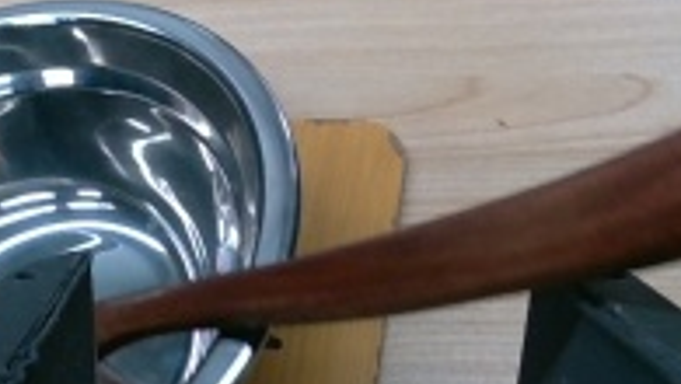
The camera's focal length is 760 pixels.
> How much extra depth does pixel (525, 61) have over pixel (186, 253), in inches? Format: JSON
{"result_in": 1.7}
> how far past pixel (183, 308) is pixel (263, 64), depth-wise
Report lengths in inches. Format: JSON
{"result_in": 4.2}
> From the camera, how far is pixel (494, 336), in inches? Format: JSON
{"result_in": 6.5}
> From where this photo was taken, how far away is pixel (323, 221), in inches? Format: JSON
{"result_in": 7.4}
> What is the depth value of pixel (396, 33), in inches? Format: JSON
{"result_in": 9.1}
> Please compute the straight-line distance between pixel (263, 64) and pixel (525, 61). Report lengths in inches. Format: JSON
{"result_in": 2.9}
